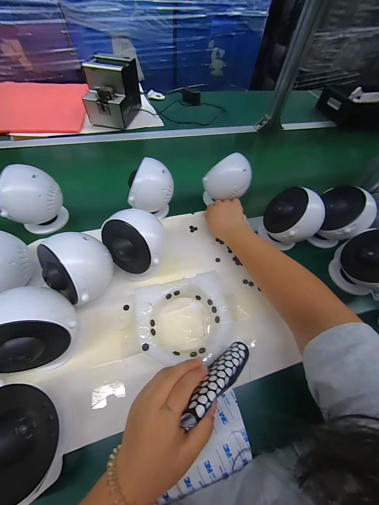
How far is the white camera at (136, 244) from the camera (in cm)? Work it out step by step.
Endpoints: (133, 208), (133, 280)
Real size ~ 12.3 cm
Size in pixels = 280 - 208 = 72 px
Focal length ~ 190 px
Distance = focal length * real size / size in pixels = 190 * 12.3 / 72 = 32.5 cm
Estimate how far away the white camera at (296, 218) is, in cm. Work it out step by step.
Endpoints: (312, 190), (274, 245)
Real size ~ 13.6 cm
Size in pixels = sqrt((312 - 274)**2 + (245 - 190)**2) = 67 px
Distance = focal length * real size / size in pixels = 190 * 13.6 / 67 = 38.6 cm
